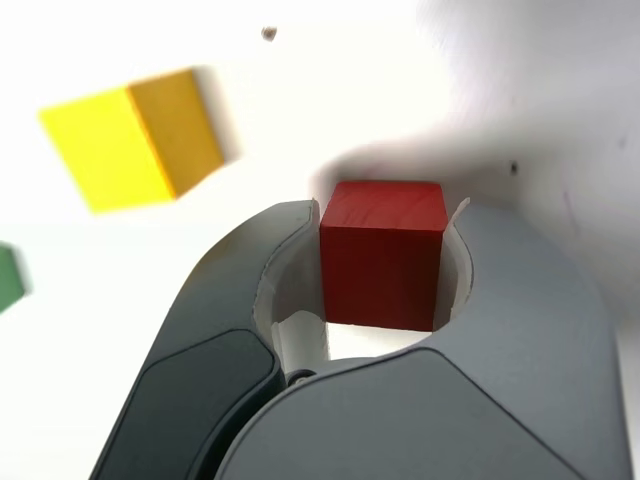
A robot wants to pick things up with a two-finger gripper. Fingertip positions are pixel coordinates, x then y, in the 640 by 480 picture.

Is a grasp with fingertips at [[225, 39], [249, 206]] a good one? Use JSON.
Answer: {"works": false, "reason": "slips"}

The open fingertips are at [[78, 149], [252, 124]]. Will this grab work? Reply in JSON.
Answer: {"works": true}

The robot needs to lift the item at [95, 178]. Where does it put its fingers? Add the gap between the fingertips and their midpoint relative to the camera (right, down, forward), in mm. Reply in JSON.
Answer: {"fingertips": [[143, 20], [204, 213]], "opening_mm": 75, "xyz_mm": [-55, -44, 154]}

